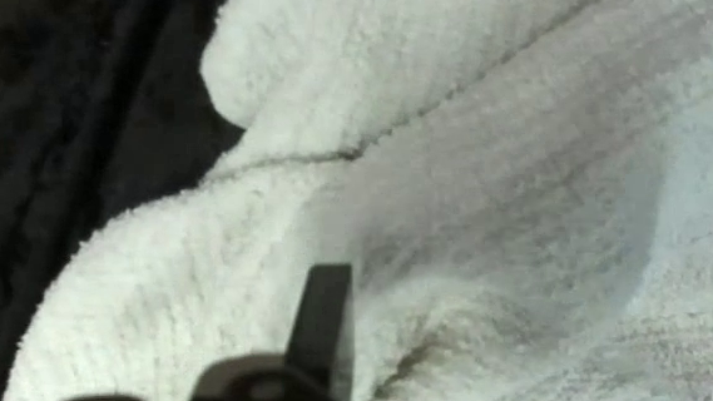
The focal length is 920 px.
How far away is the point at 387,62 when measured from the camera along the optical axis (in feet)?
0.692

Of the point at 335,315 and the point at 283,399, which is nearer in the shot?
the point at 283,399

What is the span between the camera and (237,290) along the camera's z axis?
221 millimetres

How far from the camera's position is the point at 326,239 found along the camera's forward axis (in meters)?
0.211

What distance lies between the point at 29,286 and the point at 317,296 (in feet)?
0.470

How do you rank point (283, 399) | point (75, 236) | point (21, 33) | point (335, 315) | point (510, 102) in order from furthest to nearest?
point (75, 236)
point (21, 33)
point (510, 102)
point (335, 315)
point (283, 399)

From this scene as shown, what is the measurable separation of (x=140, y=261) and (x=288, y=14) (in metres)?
0.070

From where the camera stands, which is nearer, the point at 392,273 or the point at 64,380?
the point at 392,273

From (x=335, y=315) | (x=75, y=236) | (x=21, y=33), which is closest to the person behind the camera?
(x=335, y=315)

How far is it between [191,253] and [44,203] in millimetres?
50

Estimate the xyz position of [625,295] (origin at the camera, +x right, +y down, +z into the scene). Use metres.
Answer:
(0.064, 0.022, 0.213)

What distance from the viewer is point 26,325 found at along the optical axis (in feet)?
0.868

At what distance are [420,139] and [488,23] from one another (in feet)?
0.102

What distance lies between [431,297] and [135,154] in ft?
0.287

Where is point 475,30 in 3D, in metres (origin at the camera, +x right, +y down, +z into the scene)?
(0.027, -0.039, 0.209)

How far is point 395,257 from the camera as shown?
0.677 ft

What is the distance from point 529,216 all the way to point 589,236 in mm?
15

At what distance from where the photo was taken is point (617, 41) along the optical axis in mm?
201

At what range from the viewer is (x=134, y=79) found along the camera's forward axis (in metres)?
0.233

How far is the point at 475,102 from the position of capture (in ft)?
0.681

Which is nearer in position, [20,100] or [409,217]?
[409,217]

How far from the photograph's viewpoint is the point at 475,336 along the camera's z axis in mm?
208

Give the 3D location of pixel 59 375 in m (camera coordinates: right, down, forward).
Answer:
(-0.073, 0.043, 0.238)
